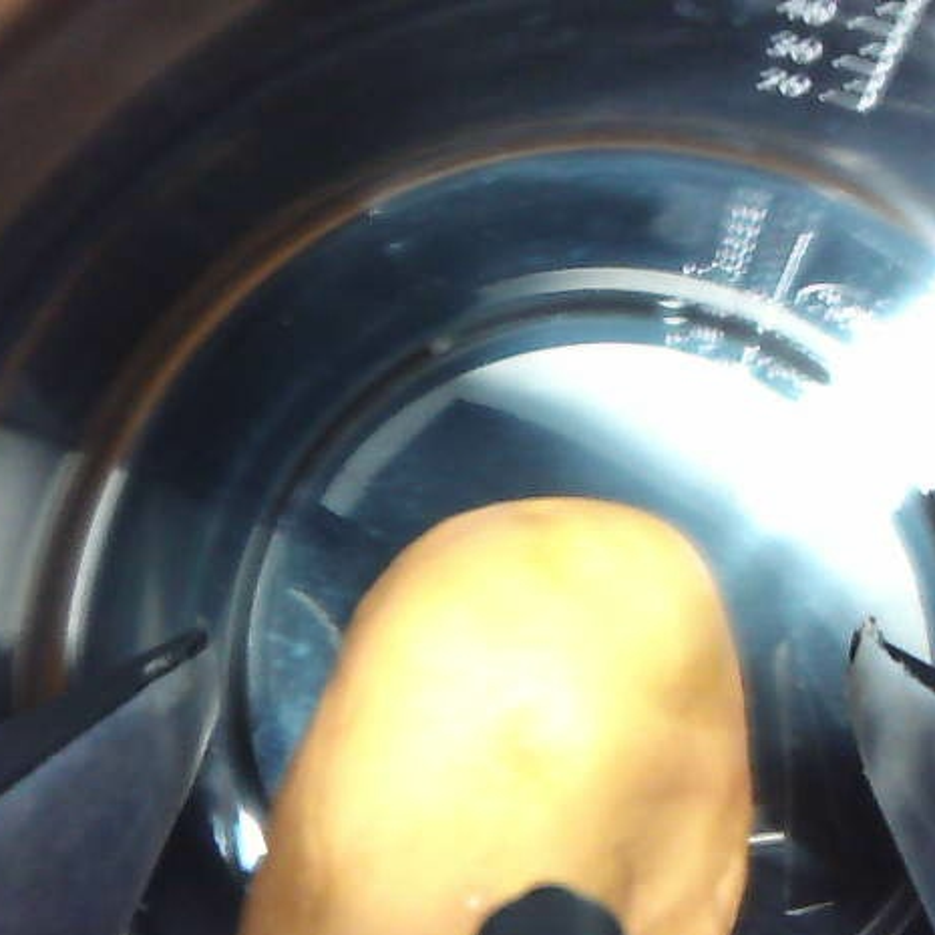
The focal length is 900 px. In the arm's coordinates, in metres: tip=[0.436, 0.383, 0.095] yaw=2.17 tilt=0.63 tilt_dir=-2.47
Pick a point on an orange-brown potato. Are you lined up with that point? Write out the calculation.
Orange-brown potato: at (519, 744)
Where the gripper would land if lowered straight down: (534, 654)
Offset right in the picture ~ 0.001 m
Offset up in the picture ~ -0.011 m
Picture right, in the arm's axes = (cos(yaw), sin(yaw)) = (cos(2.17), sin(2.17)) = (-0.564, 0.826)
Picture up, in the arm's axes = (-sin(yaw), cos(yaw)) = (-0.826, -0.564)
Move = offset right * picture right + offset up * picture up = 0.001 * (-0.564, 0.826) + (-0.011) * (-0.826, -0.564) = (0.009, 0.007) m
Goal = tip + move = (0.436, 0.383) + (0.009, 0.007) = (0.445, 0.390) m
Distance to move = sqrt(0.009**2 + 0.007**2) = 0.011 m
Lined up (within 0.02 m)? 0.011 < 0.02, so yes
